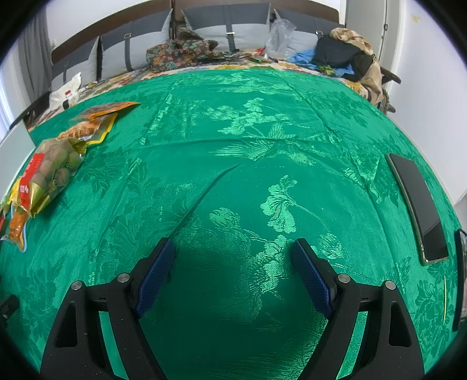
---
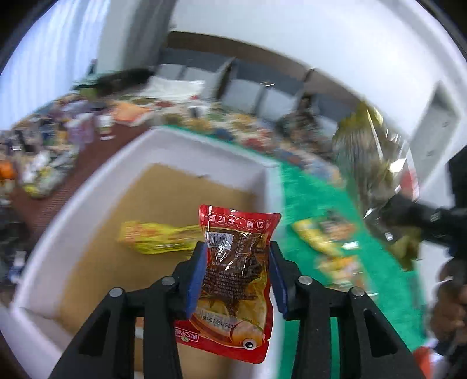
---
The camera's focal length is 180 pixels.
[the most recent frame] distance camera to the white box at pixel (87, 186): 22 cm
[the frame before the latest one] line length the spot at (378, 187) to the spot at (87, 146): 38 cm
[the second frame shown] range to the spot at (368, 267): 40 cm
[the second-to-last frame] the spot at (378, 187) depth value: 15 cm
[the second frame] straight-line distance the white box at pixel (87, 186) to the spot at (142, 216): 12 cm
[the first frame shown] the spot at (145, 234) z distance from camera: 12 cm
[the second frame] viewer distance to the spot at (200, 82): 104 cm
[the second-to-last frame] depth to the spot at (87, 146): 20 cm
